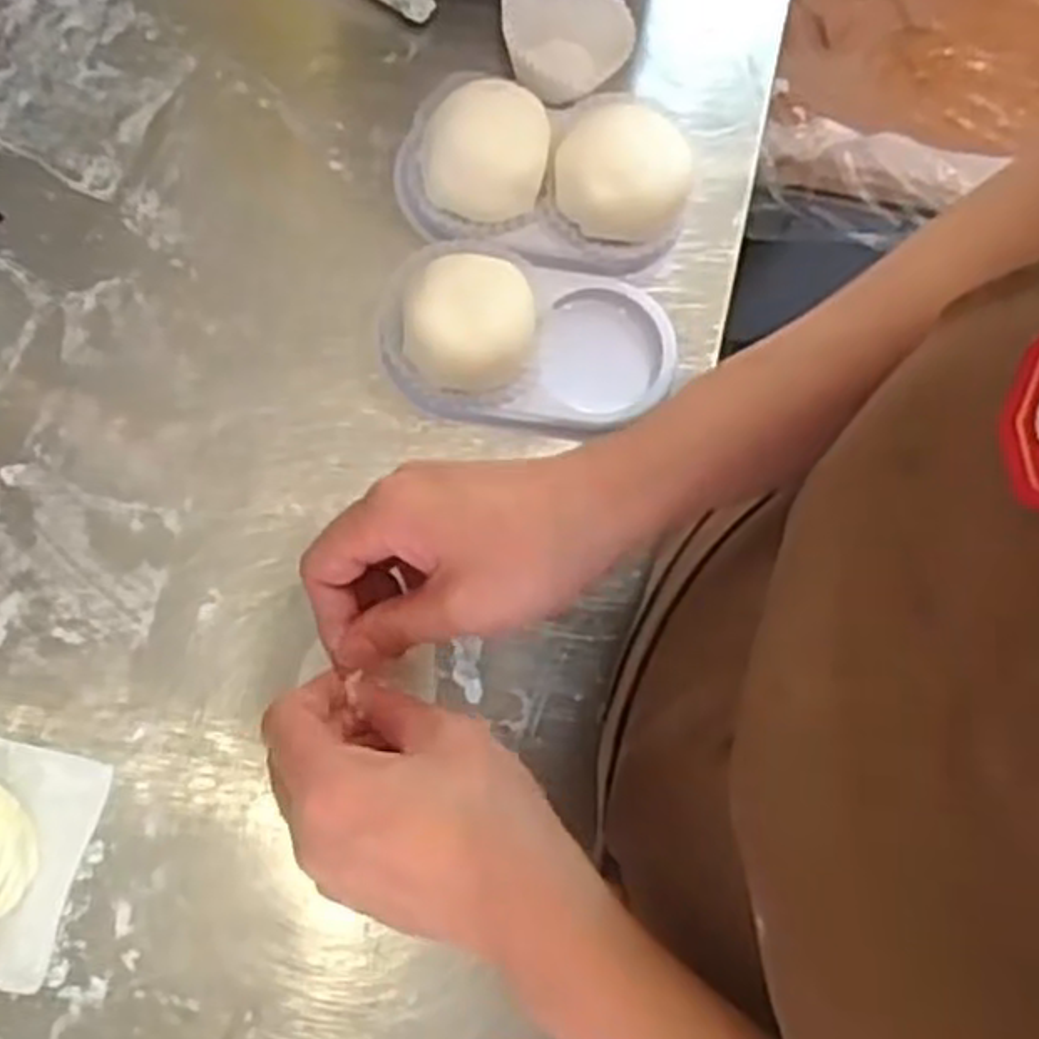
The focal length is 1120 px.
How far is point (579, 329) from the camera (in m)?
0.51
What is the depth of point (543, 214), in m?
0.53
